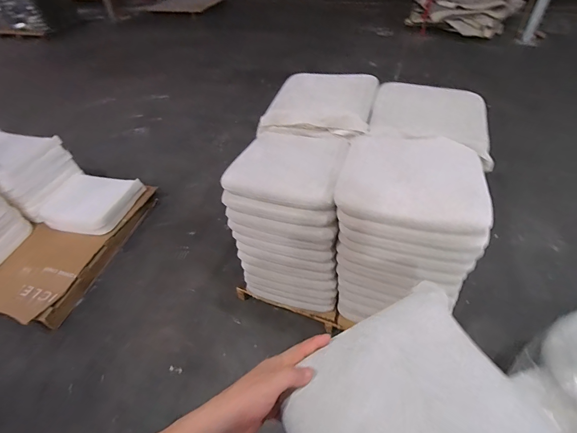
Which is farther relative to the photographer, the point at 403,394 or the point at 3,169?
the point at 3,169

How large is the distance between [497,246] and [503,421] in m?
1.69

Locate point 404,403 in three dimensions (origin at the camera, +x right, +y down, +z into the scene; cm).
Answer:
(15.4, 25.0, 41.9)

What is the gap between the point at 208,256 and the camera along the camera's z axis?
6.297ft

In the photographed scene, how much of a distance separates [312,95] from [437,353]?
1202mm

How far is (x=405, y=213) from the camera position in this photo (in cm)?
92.3

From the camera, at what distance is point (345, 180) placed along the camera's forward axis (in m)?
1.03

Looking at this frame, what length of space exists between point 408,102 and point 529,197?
120.7 centimetres

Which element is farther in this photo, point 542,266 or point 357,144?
point 542,266

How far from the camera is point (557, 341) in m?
1.23

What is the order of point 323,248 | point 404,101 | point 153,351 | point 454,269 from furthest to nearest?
1. point 153,351
2. point 404,101
3. point 323,248
4. point 454,269

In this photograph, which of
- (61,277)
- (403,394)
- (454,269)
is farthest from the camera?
(61,277)

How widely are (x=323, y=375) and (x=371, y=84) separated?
4.442ft

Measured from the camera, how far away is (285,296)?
1503 millimetres

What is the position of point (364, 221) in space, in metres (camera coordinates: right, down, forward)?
(0.243, 0.015, 0.998)

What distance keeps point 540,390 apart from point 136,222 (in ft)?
7.28

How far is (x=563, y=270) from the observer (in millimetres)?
1750

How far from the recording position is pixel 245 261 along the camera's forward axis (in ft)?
4.70

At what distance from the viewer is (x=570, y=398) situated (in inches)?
42.48

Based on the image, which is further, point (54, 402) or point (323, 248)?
point (54, 402)

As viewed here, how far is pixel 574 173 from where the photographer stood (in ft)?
6.49

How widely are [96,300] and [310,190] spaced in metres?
1.43

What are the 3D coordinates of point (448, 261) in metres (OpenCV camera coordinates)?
(0.501, 0.140, 0.982)
